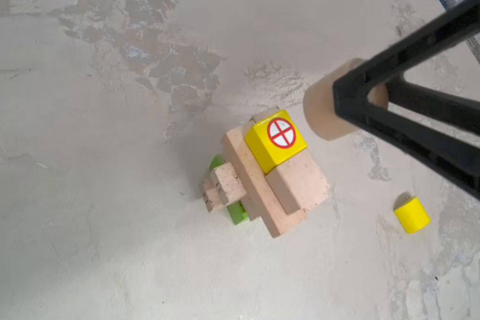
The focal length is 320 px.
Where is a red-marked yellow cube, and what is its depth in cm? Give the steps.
Location: (276, 141)
Edge pixels: (252, 153), (295, 126)
Size in pixels = √((295 - 252)² + (153 - 126)²) = 51 px
True size ≈ 3.4 cm
Depth = focal length × true size / size in pixels = 320 × 3.4 / 51 = 21.3 cm
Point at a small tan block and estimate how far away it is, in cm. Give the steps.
Location: (301, 187)
Edge pixels: (285, 161), (313, 208)
Size in pixels = √((313 - 285)² + (208 - 161)²) = 55 px
True size ≈ 3.3 cm
Depth = focal length × true size / size in pixels = 320 × 3.3 / 55 = 19.2 cm
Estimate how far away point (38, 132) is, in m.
0.278
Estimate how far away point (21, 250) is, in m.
0.246
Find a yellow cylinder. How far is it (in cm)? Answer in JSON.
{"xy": [412, 215], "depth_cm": 36.6}
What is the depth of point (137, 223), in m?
0.280
